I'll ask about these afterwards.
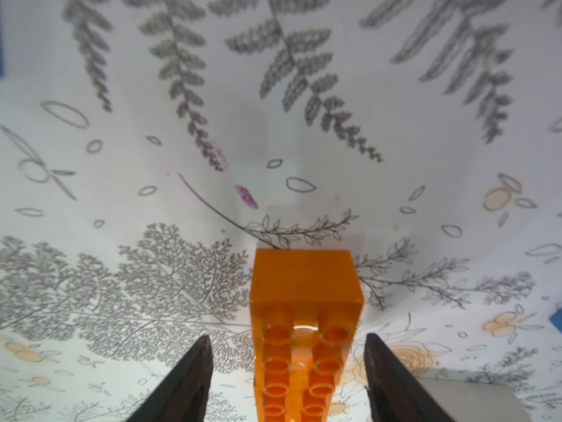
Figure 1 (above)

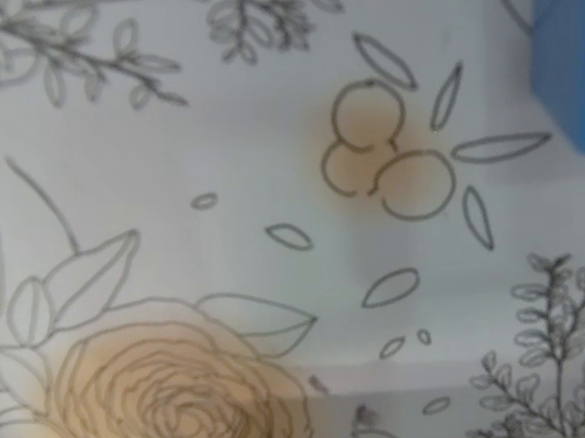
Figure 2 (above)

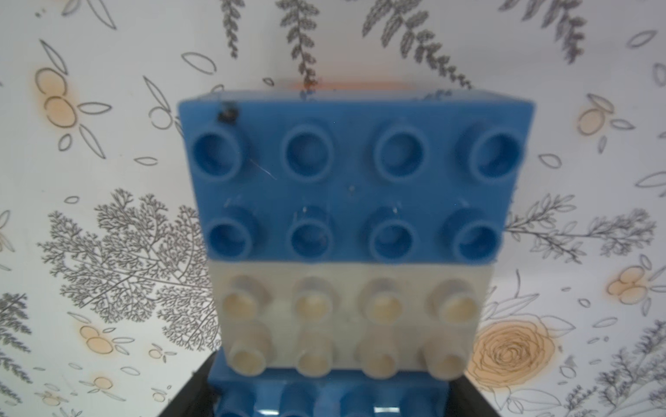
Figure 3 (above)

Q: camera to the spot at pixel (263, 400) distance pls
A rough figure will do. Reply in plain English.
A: 8 cm from the camera.
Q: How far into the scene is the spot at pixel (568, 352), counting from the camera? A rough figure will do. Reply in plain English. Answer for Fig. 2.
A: About 8 cm from the camera.
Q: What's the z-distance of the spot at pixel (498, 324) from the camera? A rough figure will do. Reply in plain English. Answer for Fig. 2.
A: 8 cm.
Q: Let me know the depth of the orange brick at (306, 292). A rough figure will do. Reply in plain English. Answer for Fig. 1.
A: About 6 cm from the camera.
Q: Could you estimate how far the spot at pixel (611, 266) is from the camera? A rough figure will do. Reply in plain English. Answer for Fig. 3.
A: Looks like 11 cm.
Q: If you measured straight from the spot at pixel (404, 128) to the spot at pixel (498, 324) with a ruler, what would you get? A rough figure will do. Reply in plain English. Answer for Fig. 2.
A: Roughly 3 cm.
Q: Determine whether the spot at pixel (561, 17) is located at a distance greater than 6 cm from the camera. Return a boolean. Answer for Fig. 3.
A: true
